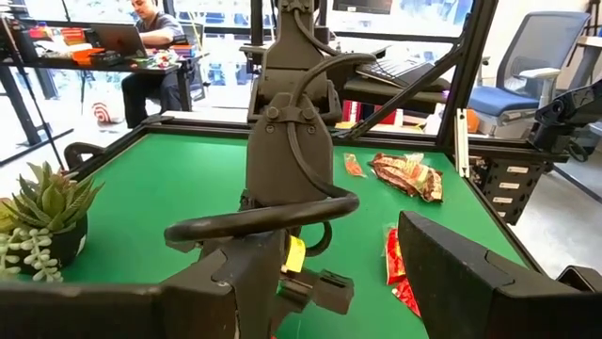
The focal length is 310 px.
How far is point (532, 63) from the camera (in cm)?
220.4
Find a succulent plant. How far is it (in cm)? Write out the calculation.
Location: (53, 201)
Opposite edges: (19, 181), (79, 218)
Apparent size = √((79 - 19)² + (218 - 181)²) = 70 px
Actual size ≈ 7.7 cm
Distance from the camera = focal length × actual size / apparent size = 310 × 7.7 / 70 = 34.1 cm
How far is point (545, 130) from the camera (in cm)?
68.6
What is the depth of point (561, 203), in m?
2.066
